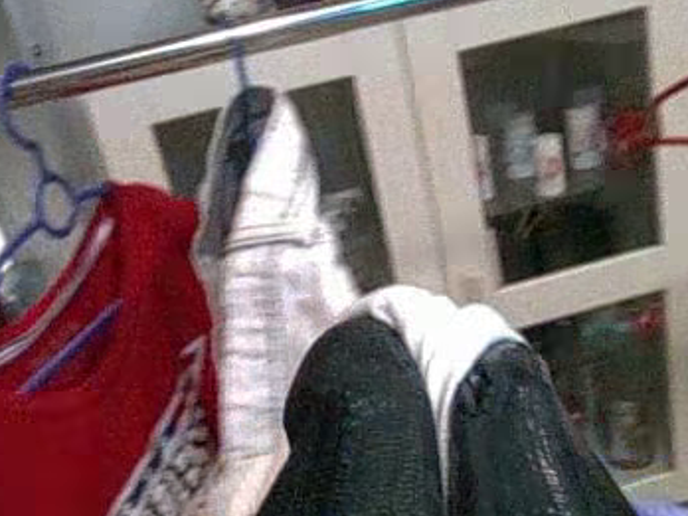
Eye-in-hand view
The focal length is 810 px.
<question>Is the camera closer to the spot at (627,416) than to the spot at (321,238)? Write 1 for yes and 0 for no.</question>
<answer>0</answer>
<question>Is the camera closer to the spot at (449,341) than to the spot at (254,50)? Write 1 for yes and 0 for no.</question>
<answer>1</answer>
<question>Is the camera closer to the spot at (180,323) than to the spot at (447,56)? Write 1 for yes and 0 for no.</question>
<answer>1</answer>
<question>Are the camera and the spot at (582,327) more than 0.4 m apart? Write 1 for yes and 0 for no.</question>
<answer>1</answer>
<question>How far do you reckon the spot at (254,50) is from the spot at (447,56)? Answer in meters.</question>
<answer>Approx. 0.476 m.</answer>
